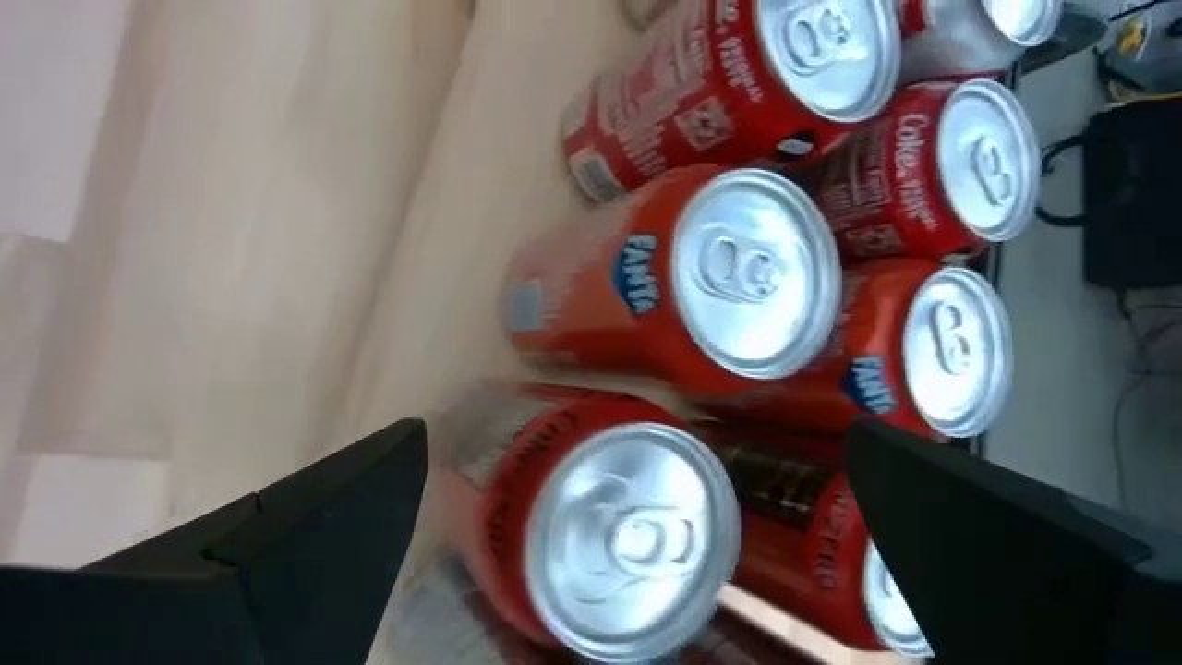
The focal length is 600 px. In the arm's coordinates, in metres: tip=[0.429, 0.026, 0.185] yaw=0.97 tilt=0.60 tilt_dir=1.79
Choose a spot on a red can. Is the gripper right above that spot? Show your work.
Red can: at (752, 76)
Where the gripper would land: (579, 426)
Gap right in the image ~ 0.051 m
Gap up in the image ~ 0.093 m
Image right, in the arm's axes = (cos(yaw), sin(yaw)) = (cos(0.97), sin(0.97)) = (0.565, 0.825)
Image up, in the arm's axes = (-sin(yaw), cos(yaw)) = (-0.825, 0.565)
Move = gap right * image right + gap up * image up = 0.051 * (0.565, 0.825) + 0.093 * (-0.825, 0.565) = (-0.048, 0.095) m
Goal = tip + move = (0.429, 0.026) + (-0.048, 0.095) = (0.381, 0.121) m
Distance to move = sqrt((-0.048)**2 + 0.095**2) = 0.106 m
Lined up (within 0.02 m)? 0.106 >= 0.02, so no
